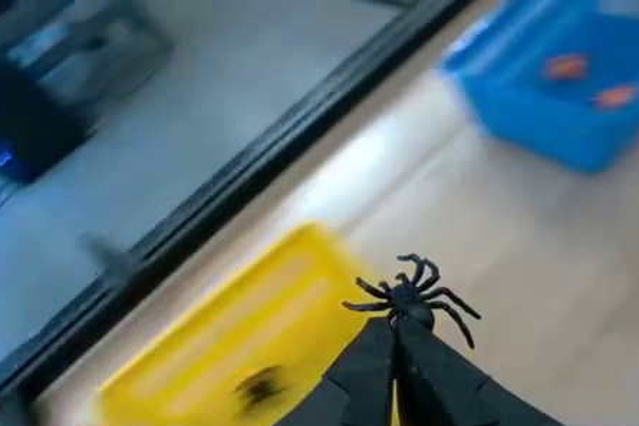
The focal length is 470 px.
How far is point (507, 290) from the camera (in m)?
0.254
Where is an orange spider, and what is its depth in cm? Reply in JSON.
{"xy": [566, 66], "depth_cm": 31.9}
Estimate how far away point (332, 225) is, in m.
0.326
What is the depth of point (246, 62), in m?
2.316
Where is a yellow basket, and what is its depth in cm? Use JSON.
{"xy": [233, 366], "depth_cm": 27.6}
